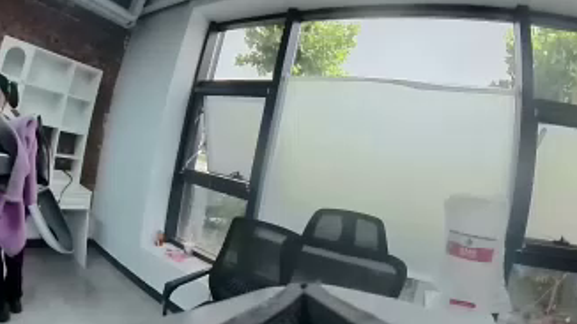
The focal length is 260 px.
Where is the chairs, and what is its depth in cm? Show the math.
Pixel: (310, 248)
Endpoints: (289, 242), (396, 257)
Size in pixels = sqrt((396 - 289)^2 + (257 - 242)^2) = 108 px
Actual size ≈ 44.7 cm
Distance from the camera = focal length * actual size / size in pixels = 260 * 44.7 / 108 = 107.6 cm
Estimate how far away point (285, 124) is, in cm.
201.6
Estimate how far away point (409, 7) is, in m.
1.69
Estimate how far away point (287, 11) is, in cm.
206.7
